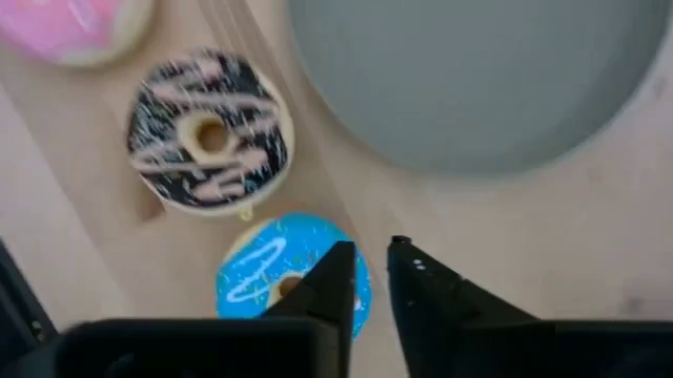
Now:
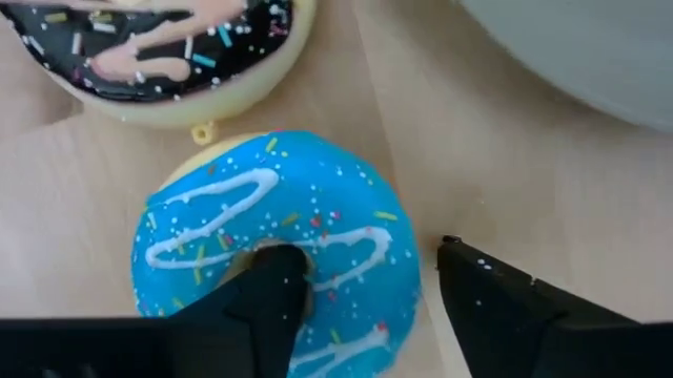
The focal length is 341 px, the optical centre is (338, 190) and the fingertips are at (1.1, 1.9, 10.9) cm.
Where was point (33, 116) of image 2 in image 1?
[136, 217]
